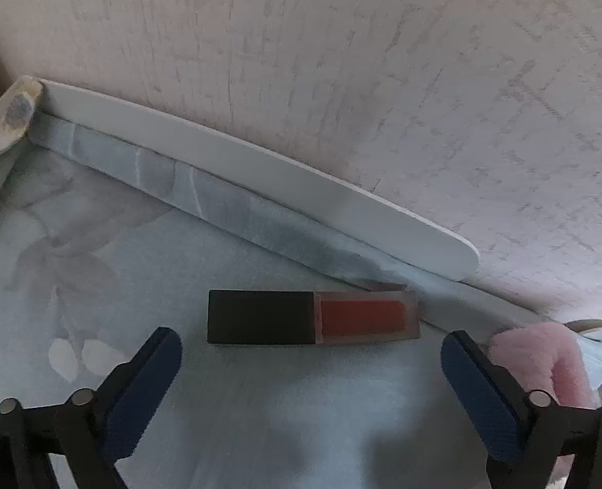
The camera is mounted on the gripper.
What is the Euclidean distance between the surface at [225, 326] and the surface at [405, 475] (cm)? 11.6 centimetres
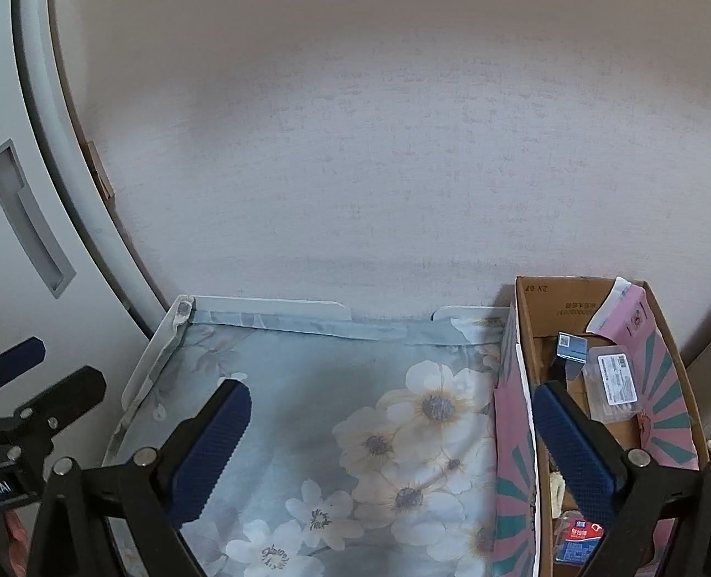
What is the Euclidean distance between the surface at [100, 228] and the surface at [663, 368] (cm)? 64.9 centimetres
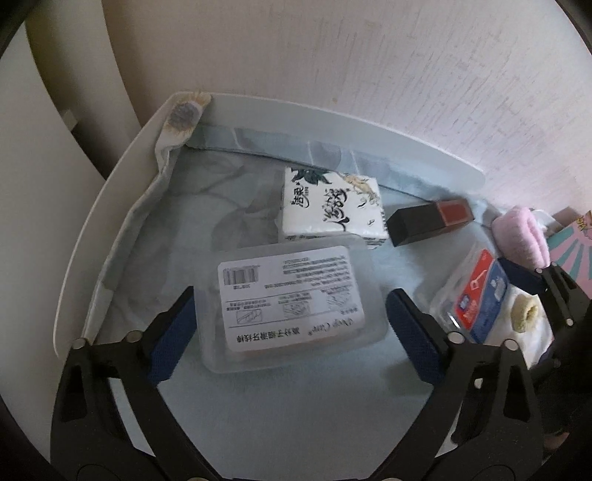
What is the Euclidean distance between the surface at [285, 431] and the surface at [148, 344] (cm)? 10.9 centimetres
